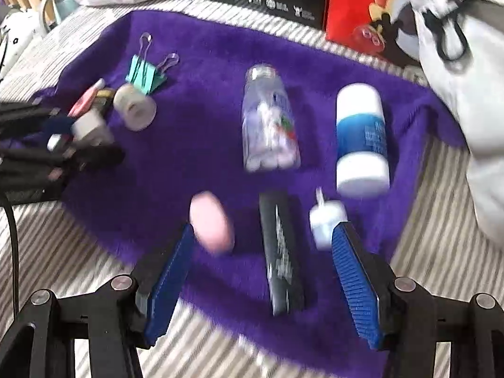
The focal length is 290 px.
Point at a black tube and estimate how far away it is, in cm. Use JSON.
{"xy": [281, 250], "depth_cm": 17.1}
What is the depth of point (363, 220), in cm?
18.8
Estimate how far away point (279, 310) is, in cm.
15.1
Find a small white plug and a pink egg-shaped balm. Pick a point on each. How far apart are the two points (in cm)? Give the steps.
Small white plug: pixel (326, 216), depth ≈ 16.9 cm
Pink egg-shaped balm: pixel (210, 220), depth ≈ 16.0 cm
Difference in the image plane ≈ 6.8 cm
Depth difference = 16.9 - 16.0 = 0.9 cm
Distance = √(difference in the image plane² + depth difference²) = √(6.8² + 0.9²) = 6.9 cm
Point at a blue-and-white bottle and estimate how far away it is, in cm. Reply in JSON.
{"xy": [360, 138], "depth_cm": 18.3}
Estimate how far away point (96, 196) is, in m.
0.208
